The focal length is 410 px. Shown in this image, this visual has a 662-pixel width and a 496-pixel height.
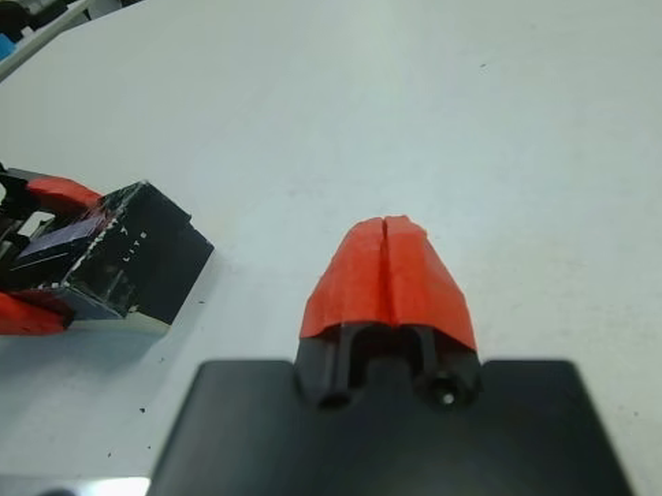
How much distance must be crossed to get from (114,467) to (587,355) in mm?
156

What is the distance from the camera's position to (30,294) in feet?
0.604

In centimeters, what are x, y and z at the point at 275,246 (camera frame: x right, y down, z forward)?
(-2.4, 0.0, 18.4)

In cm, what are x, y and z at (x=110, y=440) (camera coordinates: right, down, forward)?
(-7.9, 7.0, 15.4)

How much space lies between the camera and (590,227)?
0.402 ft

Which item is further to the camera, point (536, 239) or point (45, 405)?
point (45, 405)

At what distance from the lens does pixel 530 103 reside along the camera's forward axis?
0.570 ft

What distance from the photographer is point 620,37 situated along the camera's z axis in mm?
178

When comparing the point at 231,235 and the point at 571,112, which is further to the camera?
the point at 231,235

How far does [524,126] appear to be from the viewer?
16.6 centimetres

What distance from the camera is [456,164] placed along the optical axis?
0.551 ft

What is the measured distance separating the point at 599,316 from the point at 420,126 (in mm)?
124

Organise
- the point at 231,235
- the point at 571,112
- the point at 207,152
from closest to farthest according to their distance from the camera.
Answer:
the point at 571,112 → the point at 231,235 → the point at 207,152

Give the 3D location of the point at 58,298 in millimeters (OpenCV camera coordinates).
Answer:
(-108, 20, 176)

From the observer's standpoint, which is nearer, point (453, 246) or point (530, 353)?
point (530, 353)

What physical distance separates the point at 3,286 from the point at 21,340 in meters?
0.031

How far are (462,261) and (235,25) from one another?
0.398m

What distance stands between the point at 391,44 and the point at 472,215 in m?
0.170

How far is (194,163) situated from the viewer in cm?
26.8

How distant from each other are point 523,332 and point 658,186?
0.224 ft

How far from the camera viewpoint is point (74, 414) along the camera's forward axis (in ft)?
0.562

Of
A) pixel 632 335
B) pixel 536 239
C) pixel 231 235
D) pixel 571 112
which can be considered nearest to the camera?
pixel 632 335

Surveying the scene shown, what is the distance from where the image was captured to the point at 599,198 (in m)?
0.127
